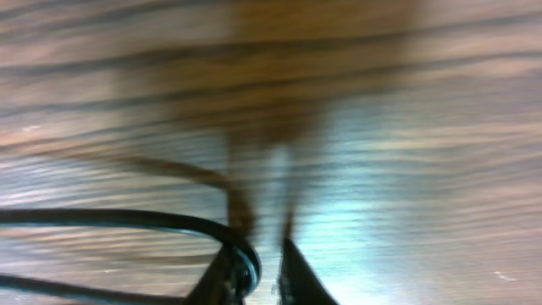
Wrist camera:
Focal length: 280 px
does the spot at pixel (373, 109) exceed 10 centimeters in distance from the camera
No

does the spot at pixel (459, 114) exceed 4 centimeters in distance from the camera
Yes

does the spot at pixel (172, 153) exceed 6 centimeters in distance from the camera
Yes

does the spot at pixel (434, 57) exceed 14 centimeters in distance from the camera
No

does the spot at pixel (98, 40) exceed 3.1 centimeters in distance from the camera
Yes

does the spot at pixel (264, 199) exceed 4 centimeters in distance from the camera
Yes

